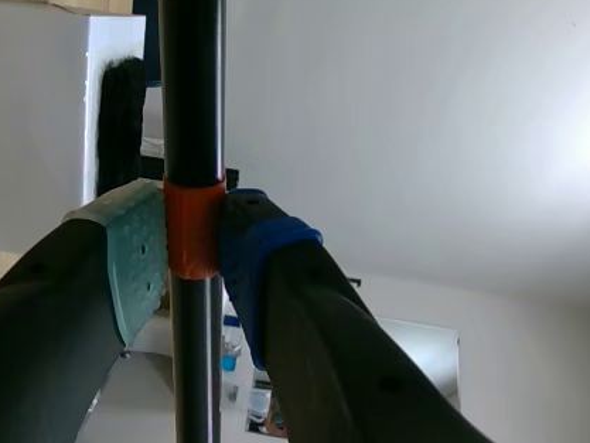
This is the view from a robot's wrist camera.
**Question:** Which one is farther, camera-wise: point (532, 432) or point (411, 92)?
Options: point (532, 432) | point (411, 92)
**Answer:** point (532, 432)

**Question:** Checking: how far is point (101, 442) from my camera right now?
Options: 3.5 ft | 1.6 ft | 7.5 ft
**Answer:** 7.5 ft

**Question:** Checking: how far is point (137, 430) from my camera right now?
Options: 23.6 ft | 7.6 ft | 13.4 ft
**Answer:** 7.6 ft

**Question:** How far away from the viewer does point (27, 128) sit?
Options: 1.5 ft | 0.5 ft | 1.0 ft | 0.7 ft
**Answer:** 1.0 ft

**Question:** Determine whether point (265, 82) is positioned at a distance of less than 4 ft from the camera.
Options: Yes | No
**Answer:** No

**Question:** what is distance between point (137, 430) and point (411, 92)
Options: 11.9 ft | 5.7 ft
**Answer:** 5.7 ft

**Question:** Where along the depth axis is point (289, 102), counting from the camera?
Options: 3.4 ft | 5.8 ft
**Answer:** 5.8 ft

